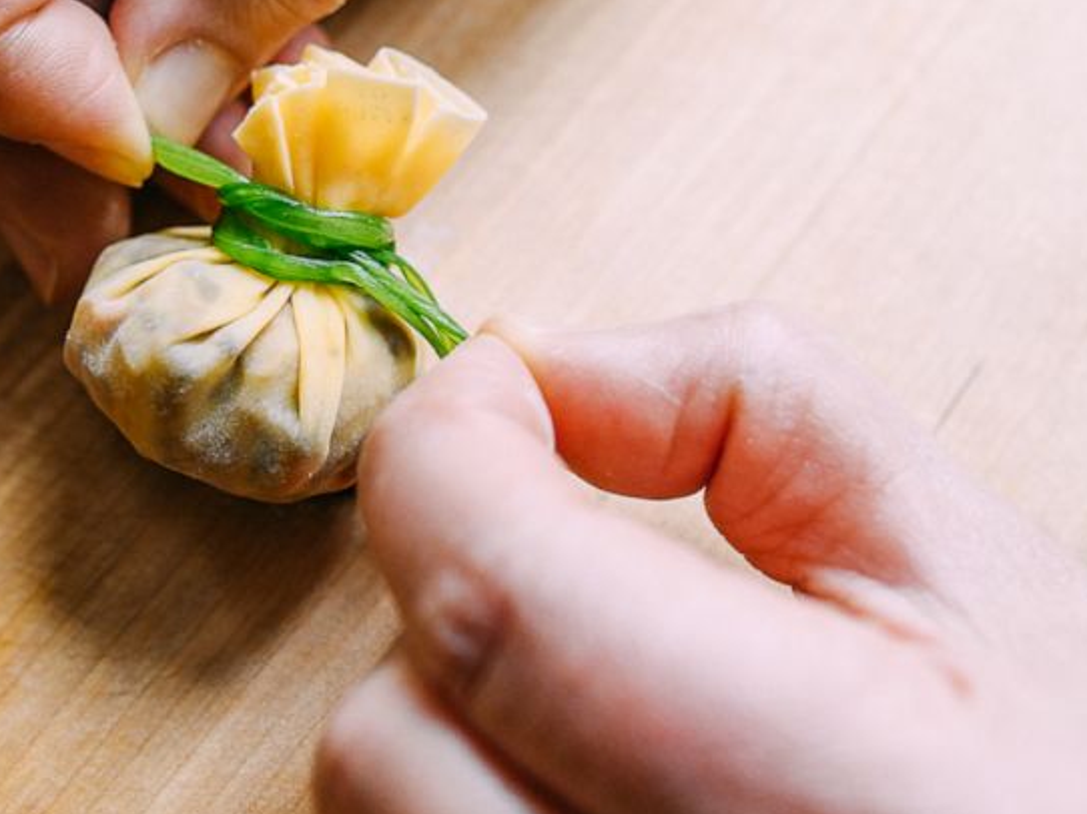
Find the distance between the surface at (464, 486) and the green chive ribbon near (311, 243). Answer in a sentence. The distance from the surface at (464, 486) to the green chive ribbon near (311, 243) is 5.3 centimetres.
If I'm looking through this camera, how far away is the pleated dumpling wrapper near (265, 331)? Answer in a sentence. Seen from the camera, the pleated dumpling wrapper near (265, 331) lies at a depth of 24.2 centimetres.
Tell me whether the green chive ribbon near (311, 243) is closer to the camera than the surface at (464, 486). nope
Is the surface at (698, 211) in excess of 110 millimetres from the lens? yep
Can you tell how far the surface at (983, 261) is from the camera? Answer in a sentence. In this image, the depth of the surface at (983, 261) is roughly 27.4 centimetres.
